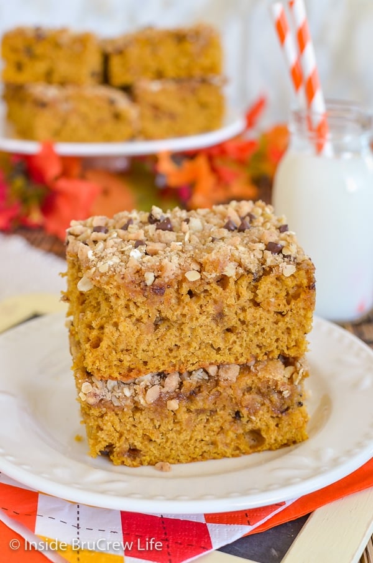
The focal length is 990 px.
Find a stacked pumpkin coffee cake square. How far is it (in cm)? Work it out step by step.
Position in the image: (189, 332)
Endpoints: (185, 210), (193, 460)
Apparent size = √((193 − 185)² + (460 − 210)²) = 250 px
Physical size ≈ 7.2 cm
Distance from the camera = focal length × physical size / apparent size = 990 × 7.2 / 250 = 28.5 cm
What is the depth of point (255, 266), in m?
0.278
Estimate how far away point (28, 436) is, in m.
0.287
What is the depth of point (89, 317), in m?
0.283
